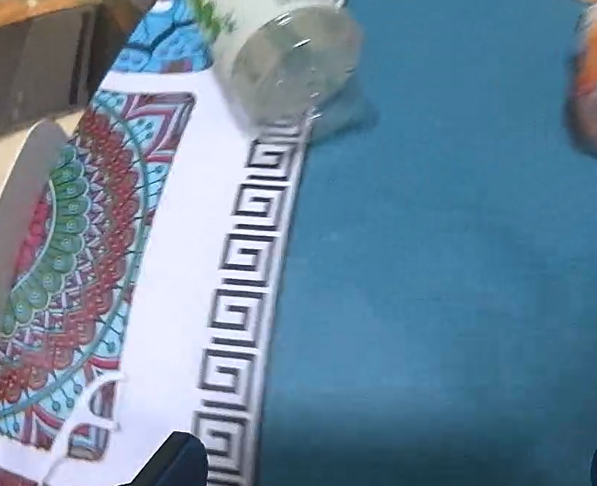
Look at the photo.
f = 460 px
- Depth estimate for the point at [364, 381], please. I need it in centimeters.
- 16.5 centimeters
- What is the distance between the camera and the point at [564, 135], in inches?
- 8.2 inches
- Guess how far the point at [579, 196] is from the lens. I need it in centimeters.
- 19.1 centimeters
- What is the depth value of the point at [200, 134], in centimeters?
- 22.0 centimeters
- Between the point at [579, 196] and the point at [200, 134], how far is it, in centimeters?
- 18.8 centimeters
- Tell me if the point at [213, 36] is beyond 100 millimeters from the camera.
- yes
